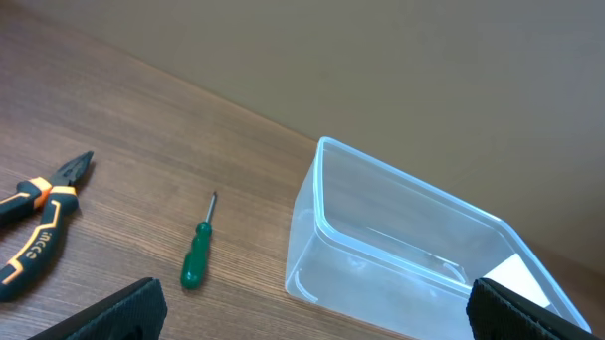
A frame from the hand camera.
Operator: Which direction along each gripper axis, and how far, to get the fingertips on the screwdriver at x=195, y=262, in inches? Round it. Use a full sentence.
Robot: The TCP reaches the screwdriver at x=195, y=262 after a tool-frame translation of 4in to the left, 4in down and 6in forward.
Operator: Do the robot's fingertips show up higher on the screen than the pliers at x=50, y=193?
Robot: No.
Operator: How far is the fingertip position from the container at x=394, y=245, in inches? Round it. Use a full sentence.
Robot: The container at x=394, y=245 sits 14in from the gripper's fingertips.
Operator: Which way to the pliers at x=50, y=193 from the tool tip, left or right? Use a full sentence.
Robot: The pliers at x=50, y=193 lies to the gripper's left.
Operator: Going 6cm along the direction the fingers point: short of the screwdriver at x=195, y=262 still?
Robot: Yes
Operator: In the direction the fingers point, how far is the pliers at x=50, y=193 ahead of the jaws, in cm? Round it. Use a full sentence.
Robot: Looking down the gripper's axis, the fingertips are behind the pliers at x=50, y=193 by 15cm.
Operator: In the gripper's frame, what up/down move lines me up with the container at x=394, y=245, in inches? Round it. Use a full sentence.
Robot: The up/down move of the end effector in its own frame that lines it up with the container at x=394, y=245 is 8in down.
